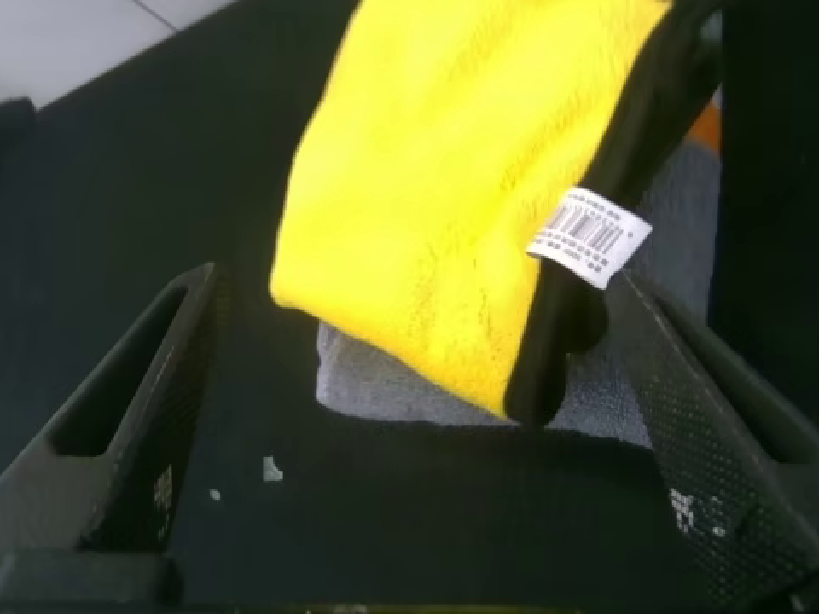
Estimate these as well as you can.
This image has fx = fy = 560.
> Is the white barcode tag at (591,237) closer to the image's right edge than to its left edge?
yes
> With the camera held level facing north, which way from centre lies the white barcode tag at (591,237), west or east?
east
